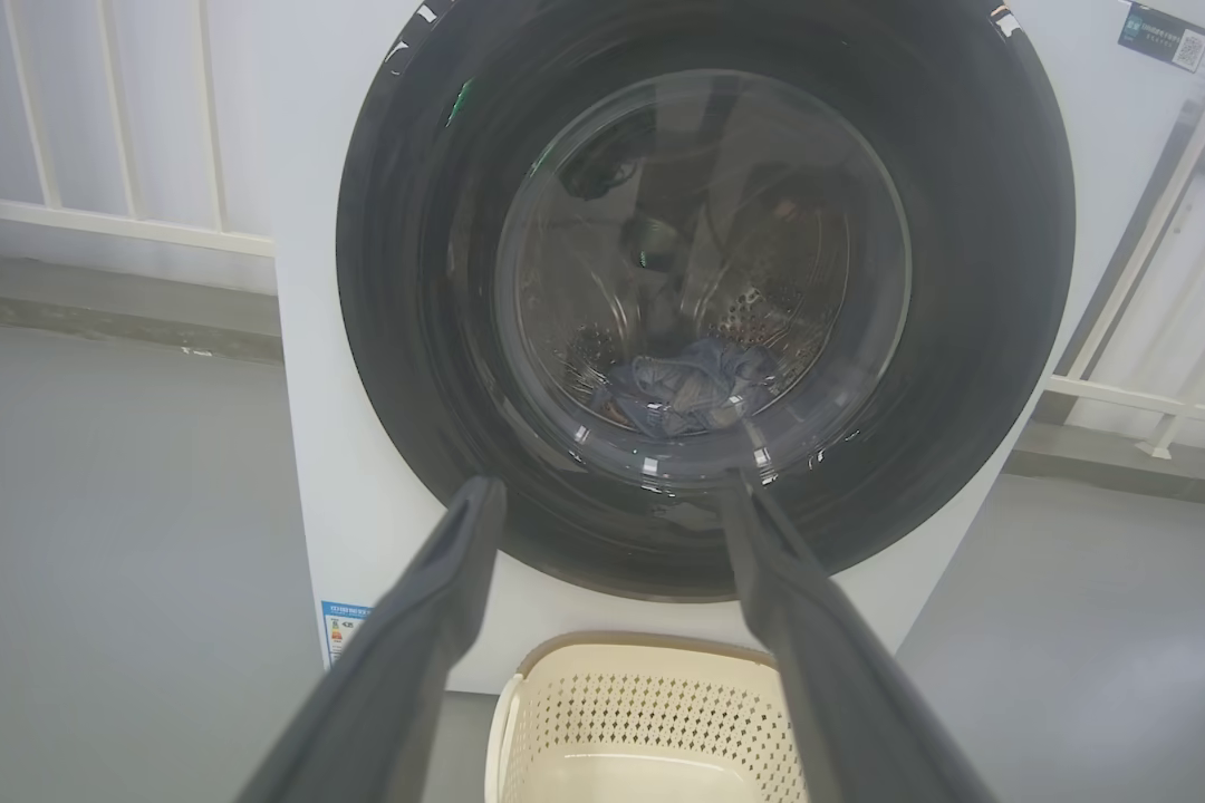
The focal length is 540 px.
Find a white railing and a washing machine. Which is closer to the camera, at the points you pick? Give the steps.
White railing: at (163, 232), depth ≈ 108.4 cm
Washing machine: at (699, 235), depth ≈ 40.2 cm
Comparison: 40.2 < 108.4
Closer: washing machine
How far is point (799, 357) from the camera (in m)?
0.462
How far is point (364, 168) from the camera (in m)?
0.313
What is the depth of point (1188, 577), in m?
1.109
